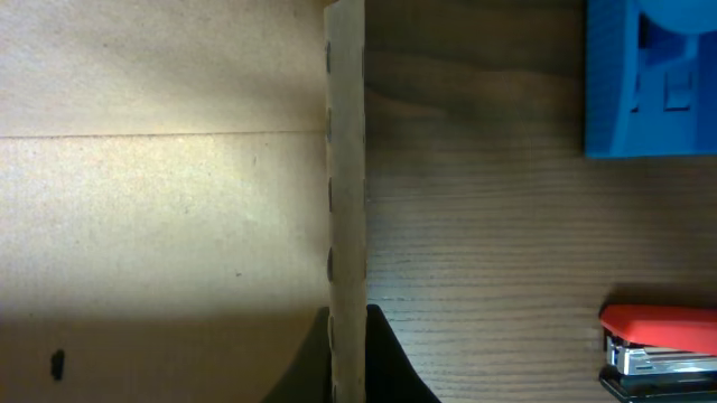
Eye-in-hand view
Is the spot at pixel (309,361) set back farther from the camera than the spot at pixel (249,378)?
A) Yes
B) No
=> B) No
